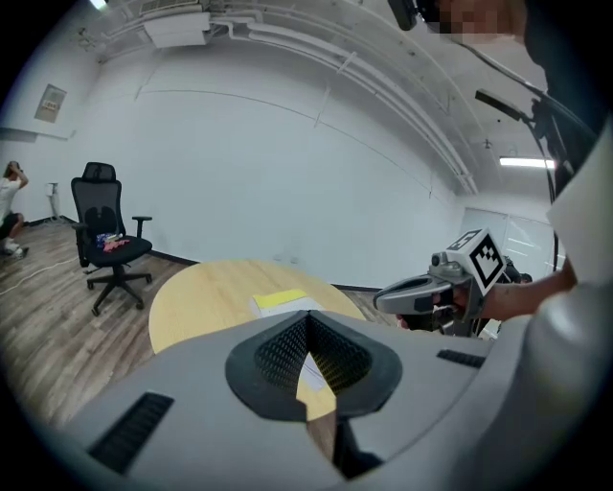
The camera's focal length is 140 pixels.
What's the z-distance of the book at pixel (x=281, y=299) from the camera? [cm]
37.9
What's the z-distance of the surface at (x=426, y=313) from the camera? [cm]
14.6
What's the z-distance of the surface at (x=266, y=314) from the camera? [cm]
30.7
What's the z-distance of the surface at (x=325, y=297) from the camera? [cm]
49.0
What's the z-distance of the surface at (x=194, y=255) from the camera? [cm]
150.4
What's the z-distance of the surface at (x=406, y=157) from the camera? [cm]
195.0
